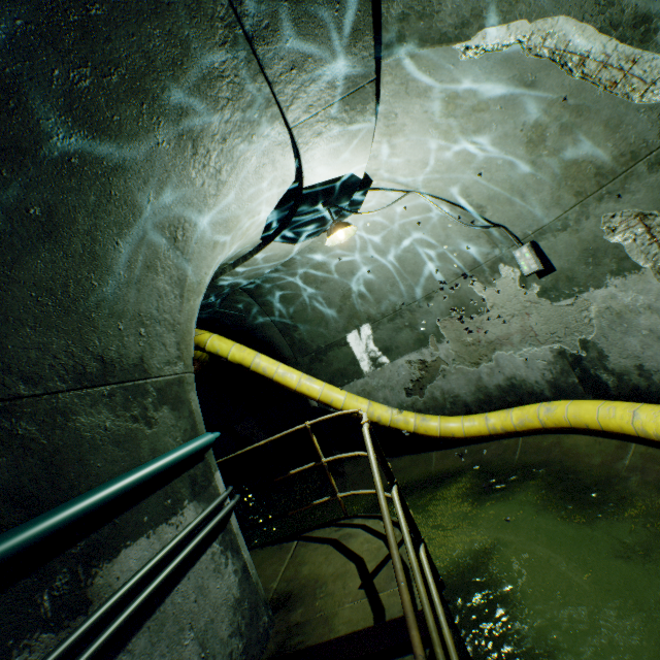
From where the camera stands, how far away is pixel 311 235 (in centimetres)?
517

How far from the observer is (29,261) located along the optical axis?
1.68 metres

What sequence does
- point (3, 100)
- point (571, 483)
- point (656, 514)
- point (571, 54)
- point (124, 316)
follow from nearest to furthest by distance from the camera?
point (3, 100)
point (124, 316)
point (571, 54)
point (656, 514)
point (571, 483)

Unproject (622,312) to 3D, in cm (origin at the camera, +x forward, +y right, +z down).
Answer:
(379, 336, -20)

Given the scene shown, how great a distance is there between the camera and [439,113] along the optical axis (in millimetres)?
3373

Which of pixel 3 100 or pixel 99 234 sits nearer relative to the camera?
pixel 3 100

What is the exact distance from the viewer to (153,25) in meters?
1.73

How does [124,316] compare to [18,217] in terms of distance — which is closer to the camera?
[18,217]

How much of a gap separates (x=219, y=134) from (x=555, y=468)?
18.4ft

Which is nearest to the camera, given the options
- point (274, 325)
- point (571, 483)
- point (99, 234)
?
point (99, 234)

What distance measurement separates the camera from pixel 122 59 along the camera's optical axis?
1721mm

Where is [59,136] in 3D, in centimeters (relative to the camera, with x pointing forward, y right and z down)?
(166, -136, -97)

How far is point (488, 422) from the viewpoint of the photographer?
5738 mm

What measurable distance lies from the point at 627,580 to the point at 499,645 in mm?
1250

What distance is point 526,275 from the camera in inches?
180

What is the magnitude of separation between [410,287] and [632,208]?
3.51m

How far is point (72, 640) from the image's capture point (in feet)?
4.60

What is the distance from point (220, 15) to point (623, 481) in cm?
562

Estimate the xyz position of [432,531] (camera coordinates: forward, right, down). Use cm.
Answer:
(476, 148, 291)

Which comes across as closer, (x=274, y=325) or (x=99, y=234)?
(x=99, y=234)

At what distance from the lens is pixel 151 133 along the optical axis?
6.83 ft

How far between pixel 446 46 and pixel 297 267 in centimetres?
402

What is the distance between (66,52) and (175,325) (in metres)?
1.83
